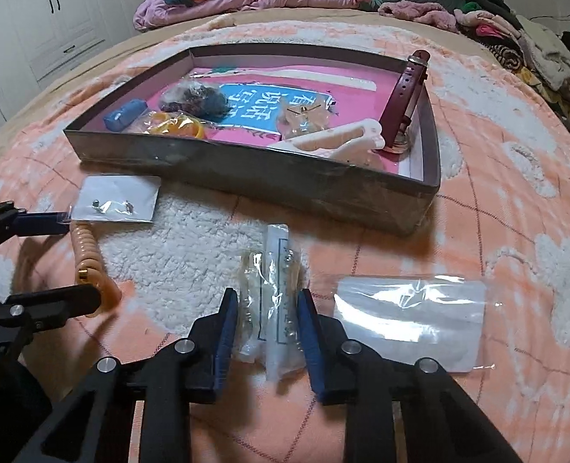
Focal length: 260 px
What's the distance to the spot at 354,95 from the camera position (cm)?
23.2 cm

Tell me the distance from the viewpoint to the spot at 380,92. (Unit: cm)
24.0 cm

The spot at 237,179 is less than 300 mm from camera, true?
yes

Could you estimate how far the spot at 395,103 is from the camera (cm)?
15.5 cm

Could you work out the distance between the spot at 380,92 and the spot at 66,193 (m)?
0.332 m

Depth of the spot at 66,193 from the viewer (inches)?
6.9 in

